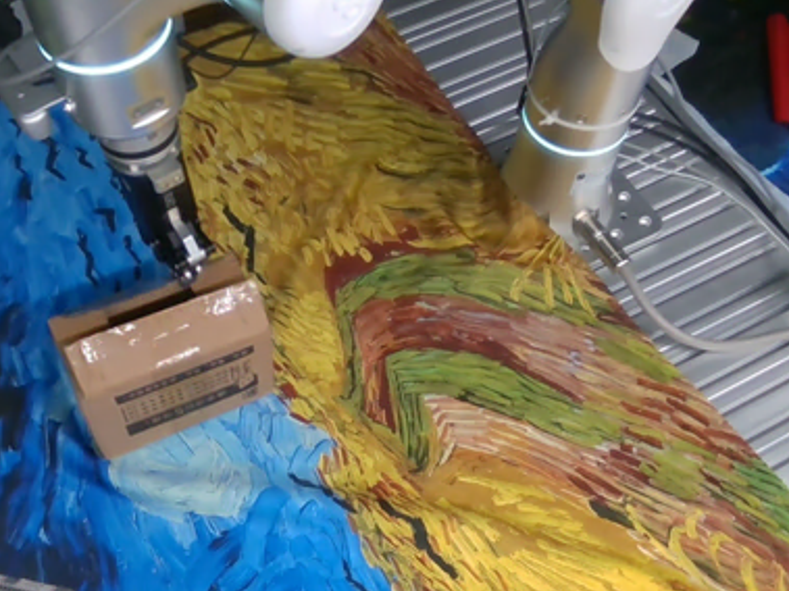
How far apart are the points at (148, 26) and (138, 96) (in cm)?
5.7
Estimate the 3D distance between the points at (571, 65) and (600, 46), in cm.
4.6
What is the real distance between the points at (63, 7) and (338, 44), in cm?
18.7
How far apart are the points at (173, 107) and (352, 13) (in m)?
0.181
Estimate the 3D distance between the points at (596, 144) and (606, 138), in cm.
1.3
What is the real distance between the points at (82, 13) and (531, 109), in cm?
60.1
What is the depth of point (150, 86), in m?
0.723
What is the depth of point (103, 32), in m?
0.664
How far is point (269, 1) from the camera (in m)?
0.621
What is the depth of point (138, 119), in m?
0.742
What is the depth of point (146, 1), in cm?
66.9
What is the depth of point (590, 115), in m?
1.043
